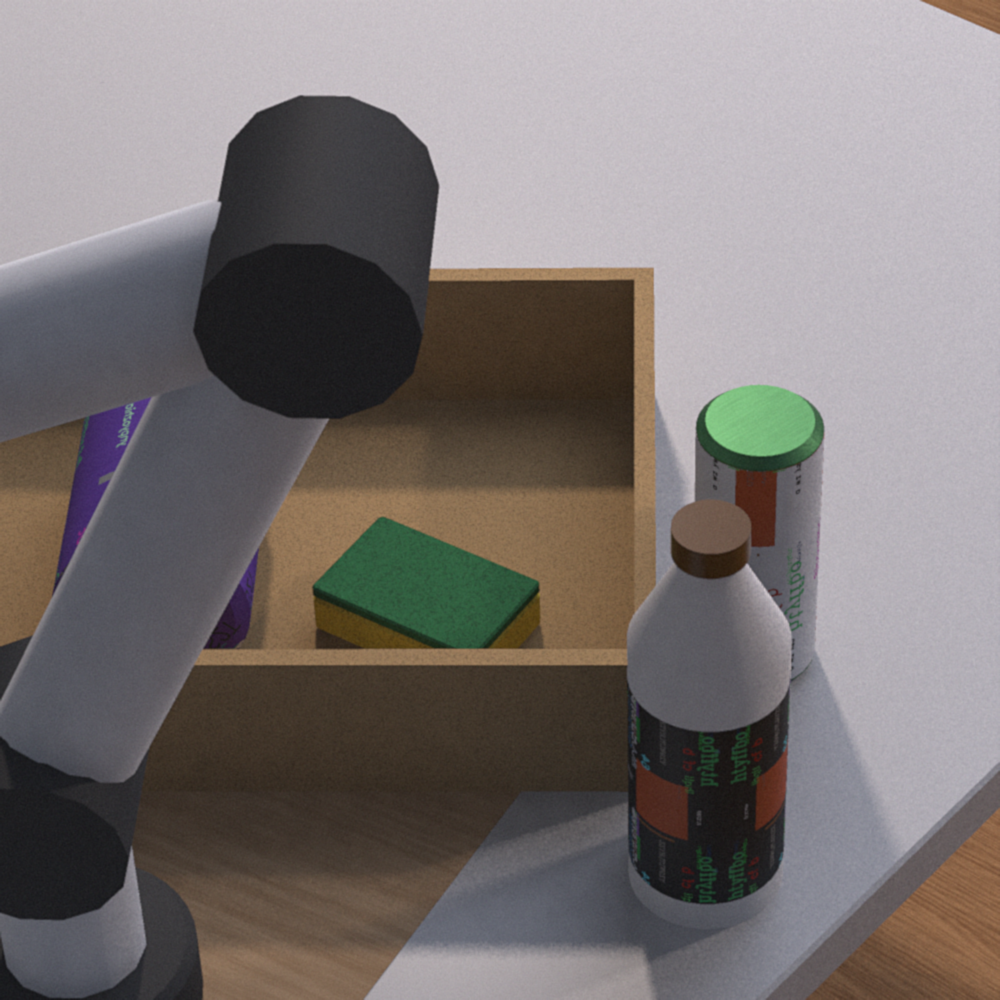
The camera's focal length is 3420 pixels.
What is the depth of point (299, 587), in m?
1.53
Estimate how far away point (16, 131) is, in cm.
180.2
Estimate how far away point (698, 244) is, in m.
1.71
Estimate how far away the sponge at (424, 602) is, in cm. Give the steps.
True size ~ 9.0 cm
Edge pixels: (333, 565), (521, 643)
Size in the image = sqrt((521 - 333)**2 + (643 - 565)**2) = 204 px
Depth = focal length * true size / size in the image = 3420 * 9.0 / 204 = 150.9 cm
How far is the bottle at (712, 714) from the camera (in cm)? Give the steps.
True size ~ 6.2 cm
Edge pixels: (627, 714), (788, 714)
Size in the image = 788 - 627 = 161 px
Depth = focal length * true size / size in the image = 3420 * 6.2 / 161 = 131.7 cm
